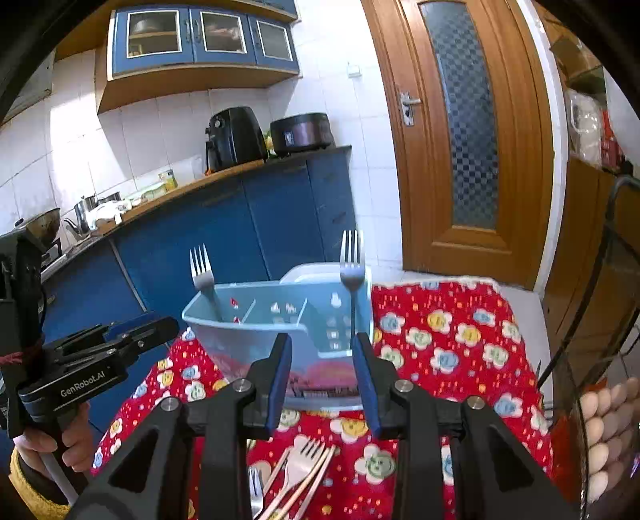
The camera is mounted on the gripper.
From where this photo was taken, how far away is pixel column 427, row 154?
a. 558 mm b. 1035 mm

b

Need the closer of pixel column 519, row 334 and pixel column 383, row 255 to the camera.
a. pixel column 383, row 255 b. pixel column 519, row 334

b

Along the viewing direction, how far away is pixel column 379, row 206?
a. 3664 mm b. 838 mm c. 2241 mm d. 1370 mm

d

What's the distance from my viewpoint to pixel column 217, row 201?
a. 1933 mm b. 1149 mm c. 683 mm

c

